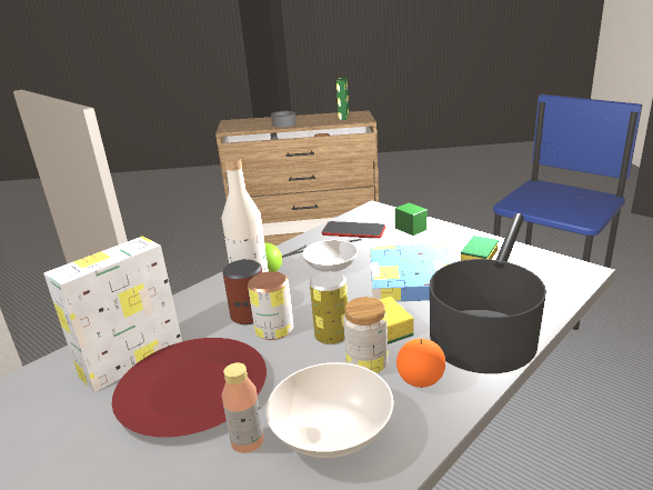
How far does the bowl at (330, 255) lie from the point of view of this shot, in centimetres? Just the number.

134.2

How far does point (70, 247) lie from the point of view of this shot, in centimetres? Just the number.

253.3

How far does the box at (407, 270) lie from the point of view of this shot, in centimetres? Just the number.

119.3

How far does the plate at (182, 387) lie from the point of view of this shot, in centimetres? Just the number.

95.8

